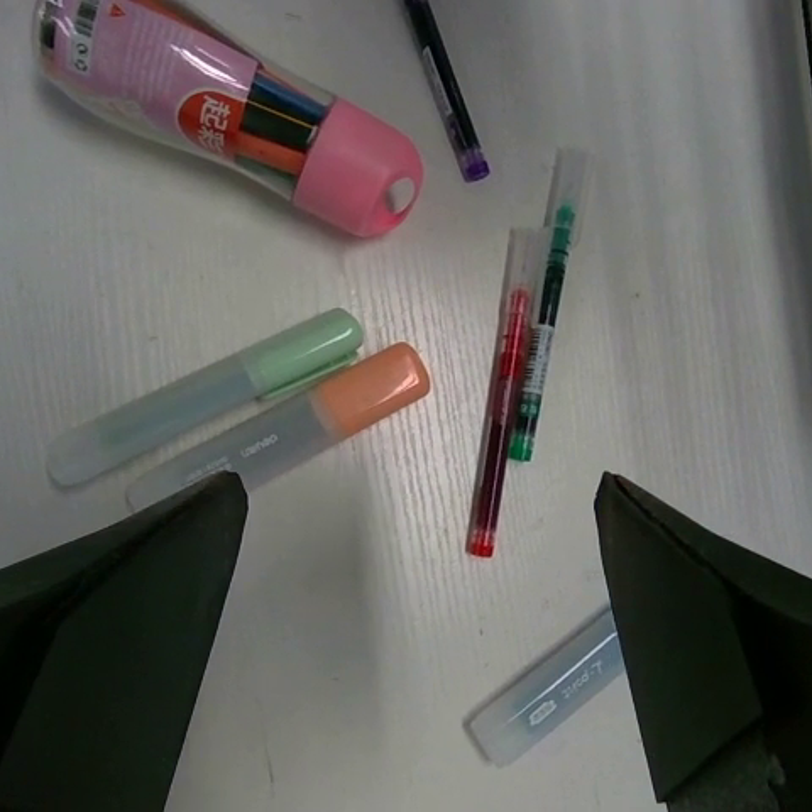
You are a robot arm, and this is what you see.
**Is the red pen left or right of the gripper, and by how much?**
0.027 m to the right

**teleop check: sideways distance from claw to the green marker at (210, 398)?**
0.081 m to the left

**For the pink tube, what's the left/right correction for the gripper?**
0.070 m to the left

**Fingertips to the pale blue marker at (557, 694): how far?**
0.165 m

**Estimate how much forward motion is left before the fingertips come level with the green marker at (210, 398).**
0.077 m

